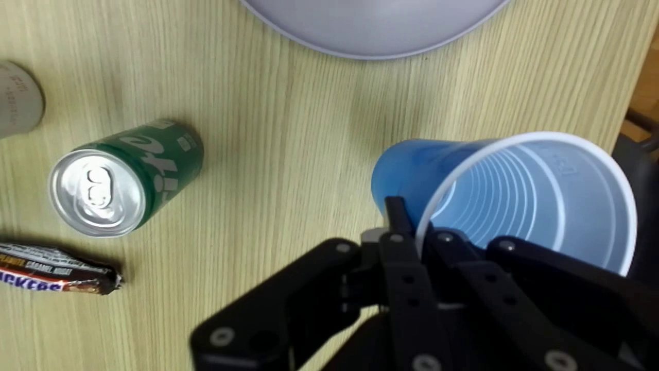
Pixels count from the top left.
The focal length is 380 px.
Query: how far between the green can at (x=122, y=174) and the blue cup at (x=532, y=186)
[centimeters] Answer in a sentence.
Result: The segment joining the green can at (x=122, y=174) and the blue cup at (x=532, y=186) has a length of 21.5 centimeters.
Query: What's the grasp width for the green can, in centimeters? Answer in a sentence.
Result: Width-wise, the green can comes in at 5.6 centimeters.
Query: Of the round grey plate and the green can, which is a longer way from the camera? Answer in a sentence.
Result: Given the round grey plate and the green can, the farther one from the lens is the round grey plate.
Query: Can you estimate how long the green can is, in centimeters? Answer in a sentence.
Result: The longest side of the green can is approximately 10.7 centimeters.
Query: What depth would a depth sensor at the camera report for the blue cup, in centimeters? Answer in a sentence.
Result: The depth at the blue cup is 18.2 centimeters.
